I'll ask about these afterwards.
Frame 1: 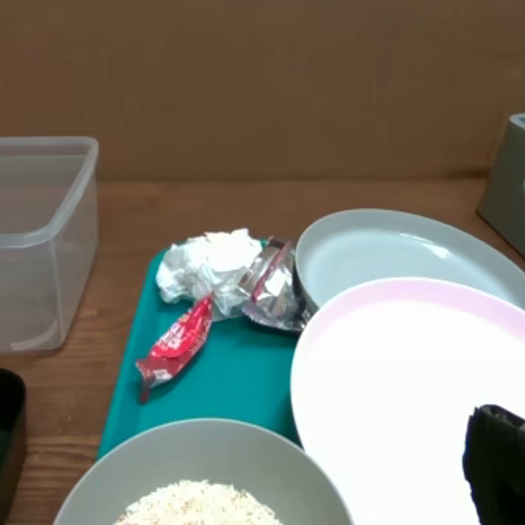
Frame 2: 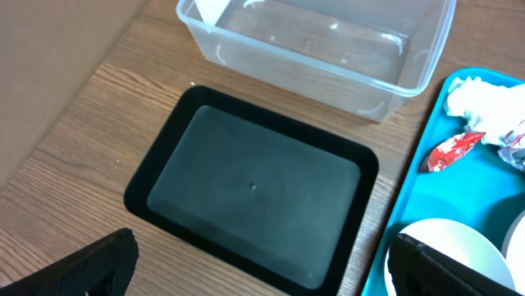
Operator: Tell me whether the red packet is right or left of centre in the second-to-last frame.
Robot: Left
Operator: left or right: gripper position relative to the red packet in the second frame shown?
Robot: Left
